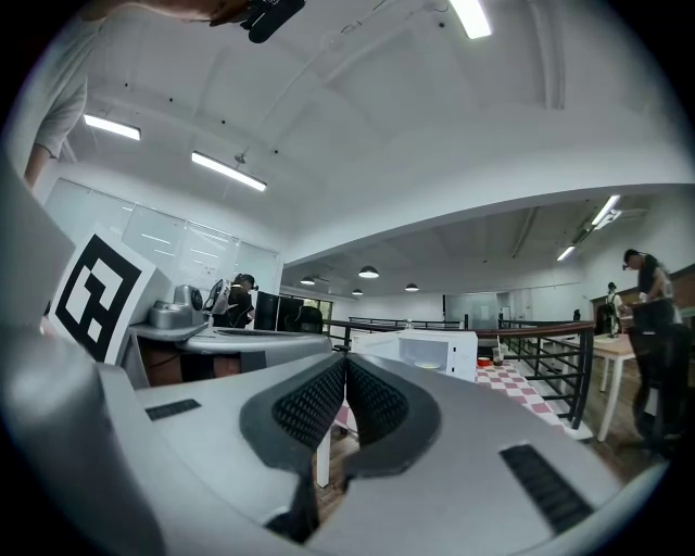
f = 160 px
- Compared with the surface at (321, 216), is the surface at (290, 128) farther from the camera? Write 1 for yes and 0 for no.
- 0
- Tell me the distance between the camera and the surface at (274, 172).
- ~281 cm
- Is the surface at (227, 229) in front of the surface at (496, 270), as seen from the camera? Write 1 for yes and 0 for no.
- 1
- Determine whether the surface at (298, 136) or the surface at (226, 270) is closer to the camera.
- the surface at (298, 136)
